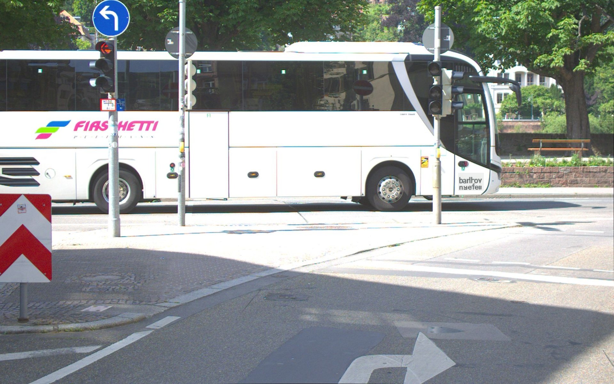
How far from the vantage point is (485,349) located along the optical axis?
899 centimetres

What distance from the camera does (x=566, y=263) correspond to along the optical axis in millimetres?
15477

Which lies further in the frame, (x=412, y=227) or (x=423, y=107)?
(x=423, y=107)

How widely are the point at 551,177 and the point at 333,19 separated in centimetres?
867

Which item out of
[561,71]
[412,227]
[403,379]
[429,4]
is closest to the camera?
[403,379]

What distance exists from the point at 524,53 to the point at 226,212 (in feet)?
64.7

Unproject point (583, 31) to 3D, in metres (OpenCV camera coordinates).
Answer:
(9.92, -5.53, 38.98)

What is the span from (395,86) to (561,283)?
1151 cm

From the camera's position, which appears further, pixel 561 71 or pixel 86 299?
pixel 561 71

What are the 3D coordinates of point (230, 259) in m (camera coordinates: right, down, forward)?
(-1.00, 0.94, 14.66)

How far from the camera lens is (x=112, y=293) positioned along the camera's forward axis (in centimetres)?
1141

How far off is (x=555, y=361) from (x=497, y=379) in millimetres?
837

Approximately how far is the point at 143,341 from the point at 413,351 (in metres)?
2.21

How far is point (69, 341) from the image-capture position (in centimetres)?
893

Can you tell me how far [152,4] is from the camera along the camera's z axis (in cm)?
3416

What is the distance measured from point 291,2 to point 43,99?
14.0 metres

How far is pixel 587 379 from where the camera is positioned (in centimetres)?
777

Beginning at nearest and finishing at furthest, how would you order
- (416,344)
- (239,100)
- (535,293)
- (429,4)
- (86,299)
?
(416,344) → (86,299) → (535,293) → (239,100) → (429,4)

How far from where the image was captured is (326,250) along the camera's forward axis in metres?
16.1

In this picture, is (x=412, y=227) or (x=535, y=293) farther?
(x=412, y=227)

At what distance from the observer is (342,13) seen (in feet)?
118

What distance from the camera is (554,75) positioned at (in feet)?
141

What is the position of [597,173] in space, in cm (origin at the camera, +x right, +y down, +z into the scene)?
(928, -44, 3482)
